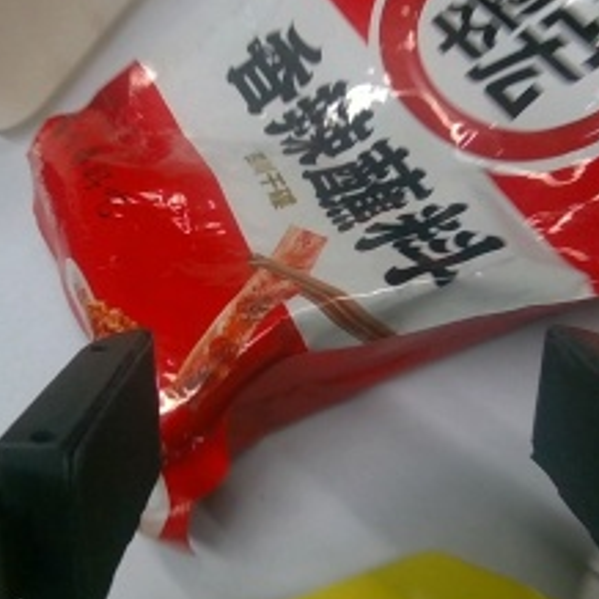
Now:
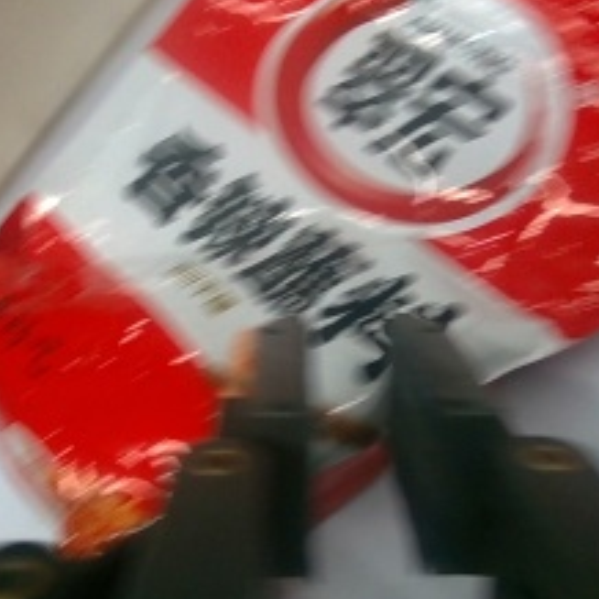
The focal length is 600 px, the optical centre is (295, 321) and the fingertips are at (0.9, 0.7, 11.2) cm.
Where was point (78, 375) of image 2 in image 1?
[137, 228]
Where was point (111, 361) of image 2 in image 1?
[170, 223]
